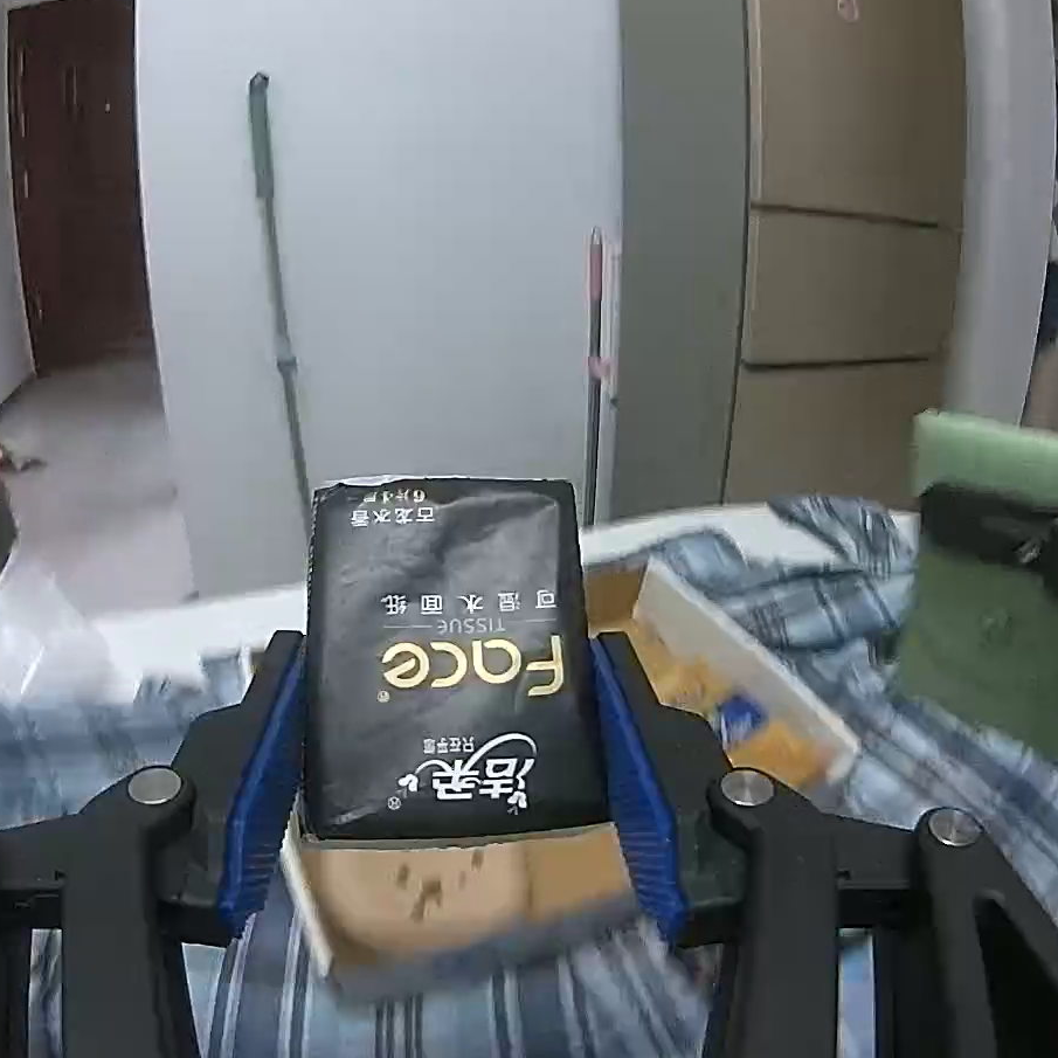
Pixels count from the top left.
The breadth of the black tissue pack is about 4.5 centimetres.
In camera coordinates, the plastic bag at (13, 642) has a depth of 32.0 centimetres.
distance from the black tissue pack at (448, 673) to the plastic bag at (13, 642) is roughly 31.9 centimetres
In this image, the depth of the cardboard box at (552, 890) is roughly 25.1 centimetres.
